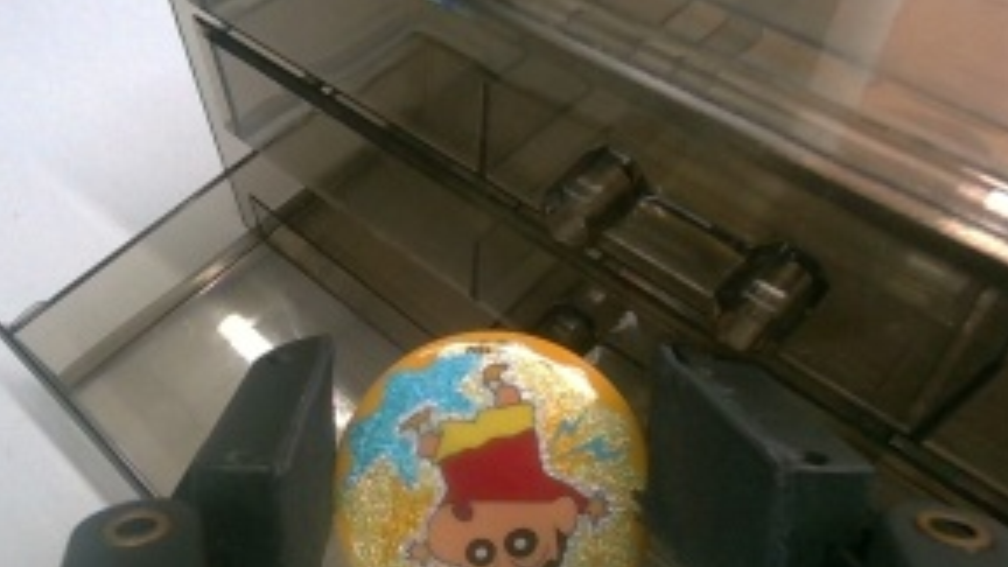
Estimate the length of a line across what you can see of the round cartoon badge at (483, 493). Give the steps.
Actual span ~ 3.4 cm
Endpoints: (337, 493), (638, 493)
Span in the image = 638 - 337 = 301 px
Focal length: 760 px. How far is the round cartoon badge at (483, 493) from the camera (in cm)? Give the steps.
Depth = focal length * actual span / span in the image = 760 * 3.4 / 301 = 8.6 cm
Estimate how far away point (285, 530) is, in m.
0.07
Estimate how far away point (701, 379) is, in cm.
8.2
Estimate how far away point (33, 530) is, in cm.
16.8
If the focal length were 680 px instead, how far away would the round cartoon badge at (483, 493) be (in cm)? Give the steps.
Depth = focal length * actual span / span in the image = 680 * 3.4 / 301 = 7.7 cm
